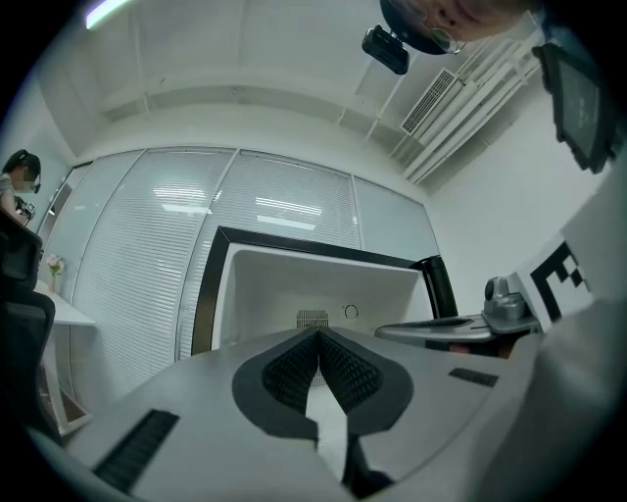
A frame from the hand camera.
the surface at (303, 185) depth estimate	1.129 m
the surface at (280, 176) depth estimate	1.098 m
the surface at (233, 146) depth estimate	1.081 m
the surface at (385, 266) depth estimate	0.253 m
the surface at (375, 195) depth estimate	1.353 m
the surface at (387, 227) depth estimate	1.238 m
